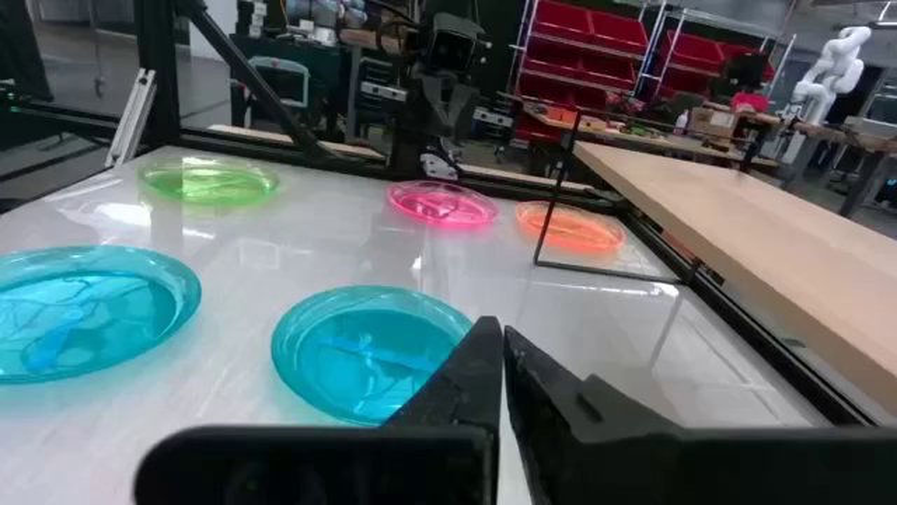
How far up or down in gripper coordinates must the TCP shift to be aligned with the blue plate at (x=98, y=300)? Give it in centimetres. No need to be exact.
Shift 9 centimetres down.

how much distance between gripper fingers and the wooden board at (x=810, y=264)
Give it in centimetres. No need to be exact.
The wooden board at (x=810, y=264) is 23 centimetres away.

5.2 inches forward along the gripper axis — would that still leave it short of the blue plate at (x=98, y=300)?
yes

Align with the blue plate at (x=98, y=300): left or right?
That's left.

